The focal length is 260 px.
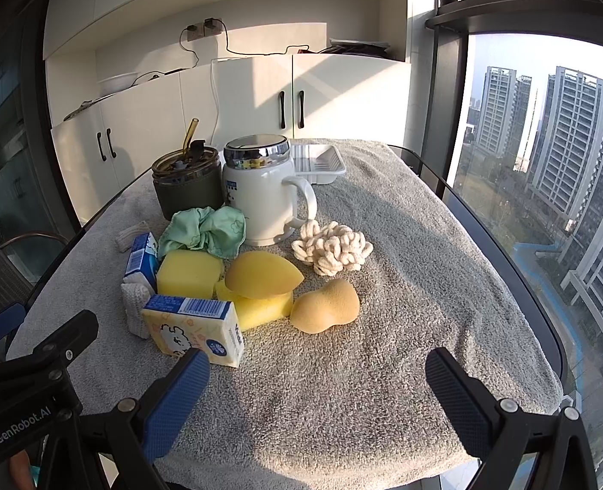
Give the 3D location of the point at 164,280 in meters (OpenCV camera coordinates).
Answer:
(-0.123, 0.029, 0.211)

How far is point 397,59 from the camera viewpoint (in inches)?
27.95

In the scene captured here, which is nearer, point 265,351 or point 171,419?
point 171,419

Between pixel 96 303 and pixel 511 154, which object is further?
pixel 511 154

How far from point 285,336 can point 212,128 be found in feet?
2.74

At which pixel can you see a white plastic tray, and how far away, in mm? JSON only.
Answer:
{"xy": [318, 162], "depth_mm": 567}

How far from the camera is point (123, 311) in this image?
0.780ft

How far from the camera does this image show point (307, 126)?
2.696 feet

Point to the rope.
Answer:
(333,247)

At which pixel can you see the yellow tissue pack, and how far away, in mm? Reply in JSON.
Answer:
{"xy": [196, 329], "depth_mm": 168}

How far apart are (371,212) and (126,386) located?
0.38 m

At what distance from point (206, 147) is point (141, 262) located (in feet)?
0.58

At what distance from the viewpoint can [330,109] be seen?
784 mm

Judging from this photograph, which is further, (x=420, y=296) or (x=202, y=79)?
(x=202, y=79)

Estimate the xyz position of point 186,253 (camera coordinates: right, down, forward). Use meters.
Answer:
(-0.120, 0.006, 0.255)

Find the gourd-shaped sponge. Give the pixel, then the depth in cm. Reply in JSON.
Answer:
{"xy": [326, 305], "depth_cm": 20.3}

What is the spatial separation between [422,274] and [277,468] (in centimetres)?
23.9

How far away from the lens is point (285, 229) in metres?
0.32

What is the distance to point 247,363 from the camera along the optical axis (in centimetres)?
19.4

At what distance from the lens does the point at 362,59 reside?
0.68m

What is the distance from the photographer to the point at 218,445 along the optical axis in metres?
0.14
